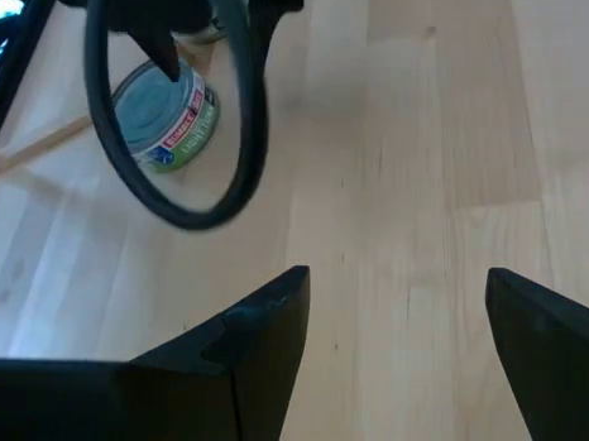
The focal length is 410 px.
Along the gripper's own axes, the green-labelled tin located at column 168, row 111 is offset from the fingertips by 5.5 inches left, 1.1 inches up and 7.7 inches forward.
